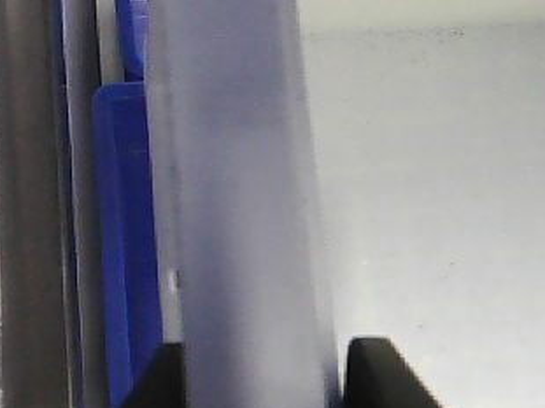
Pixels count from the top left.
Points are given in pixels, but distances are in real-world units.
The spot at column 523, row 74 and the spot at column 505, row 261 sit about 7.0 centimetres from each other.
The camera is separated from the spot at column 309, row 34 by 36.1 centimetres.
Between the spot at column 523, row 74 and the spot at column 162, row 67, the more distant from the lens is the spot at column 523, row 74.
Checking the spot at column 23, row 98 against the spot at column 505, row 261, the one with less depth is the spot at column 505, row 261.
